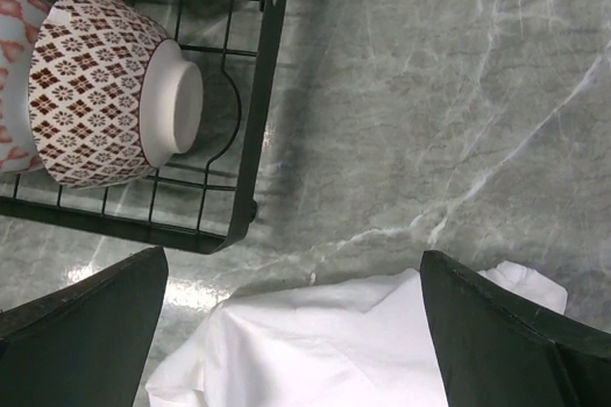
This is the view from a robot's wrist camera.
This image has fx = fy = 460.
The rack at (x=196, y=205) sits 20.2 cm from the gripper's fingertips.
The white cloth at (x=312, y=385) sits 20.0 cm from the gripper's fingertips.
